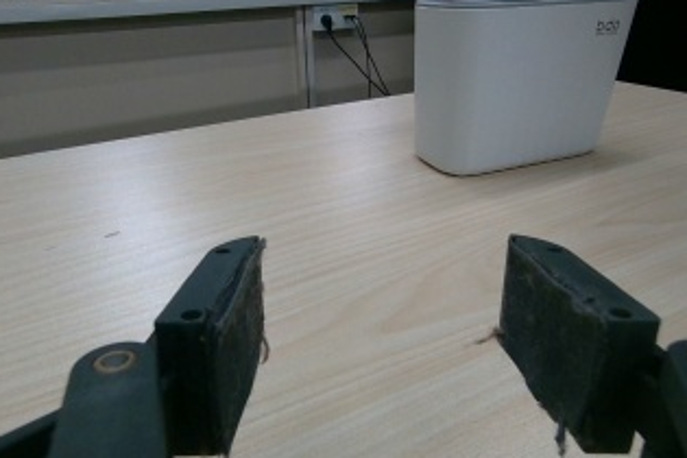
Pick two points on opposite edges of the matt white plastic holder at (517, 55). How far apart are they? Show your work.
Actual size ≈ 14.6 cm
Edge pixels: (415, 83), (613, 83)
Apparent size = 613 − 415 = 198 px
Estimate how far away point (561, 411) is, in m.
0.081
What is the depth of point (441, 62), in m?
0.308
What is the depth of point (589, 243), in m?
0.256
